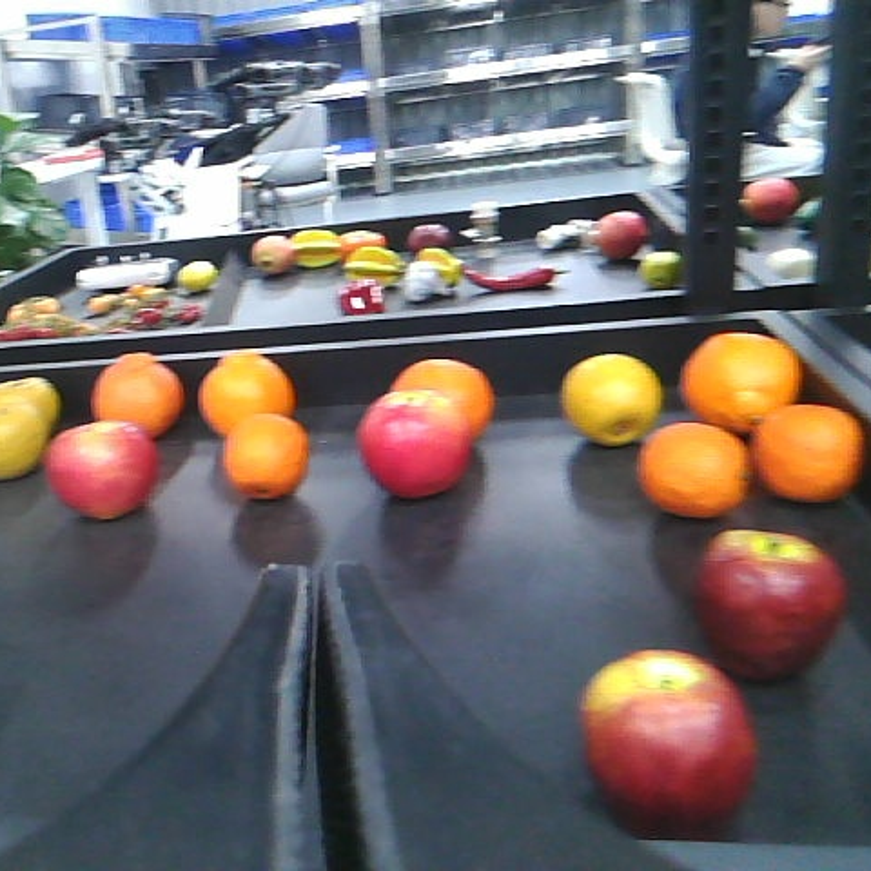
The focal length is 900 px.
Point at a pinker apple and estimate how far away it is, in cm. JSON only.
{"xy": [104, 461], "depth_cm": 78.8}
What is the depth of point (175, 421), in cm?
104.1
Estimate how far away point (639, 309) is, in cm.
103.6
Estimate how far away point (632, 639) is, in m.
0.56
